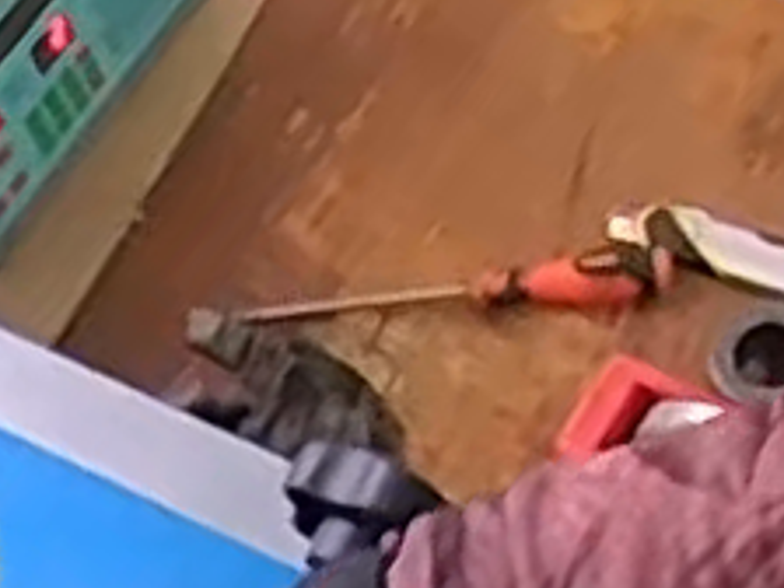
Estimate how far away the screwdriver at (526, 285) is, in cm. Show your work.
Edge pixels: (256, 325), (665, 256)
Real size parallel to the image plane ≈ 21.5 cm
Size in pixels = sqrt((665 - 256)^2 + (325 - 256)^2) = 415 px
Focal length ≈ 1970 px
Distance = focal length * real size / size in pixels = 1970 * 21.5 / 415 = 102.1 cm
